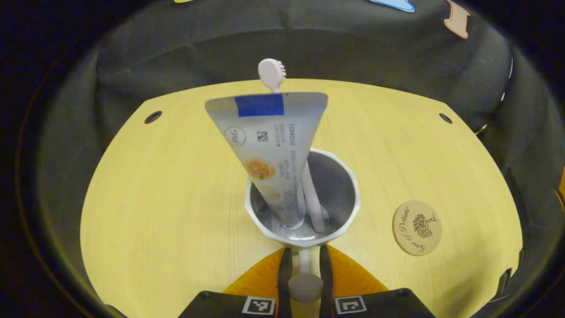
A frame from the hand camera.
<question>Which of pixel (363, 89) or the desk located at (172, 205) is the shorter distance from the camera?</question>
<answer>desk located at (172, 205)</answer>
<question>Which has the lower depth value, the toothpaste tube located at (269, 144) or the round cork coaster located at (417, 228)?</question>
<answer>toothpaste tube</answer>
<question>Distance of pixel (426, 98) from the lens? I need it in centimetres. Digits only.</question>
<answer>48.8</answer>
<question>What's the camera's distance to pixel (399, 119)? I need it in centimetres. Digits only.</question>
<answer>36.5</answer>
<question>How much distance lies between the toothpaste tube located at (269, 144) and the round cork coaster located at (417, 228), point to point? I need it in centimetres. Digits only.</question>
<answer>25.3</answer>
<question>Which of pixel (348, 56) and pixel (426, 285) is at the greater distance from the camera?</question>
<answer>pixel (348, 56)</answer>
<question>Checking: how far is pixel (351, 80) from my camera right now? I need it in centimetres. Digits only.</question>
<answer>49.1</answer>
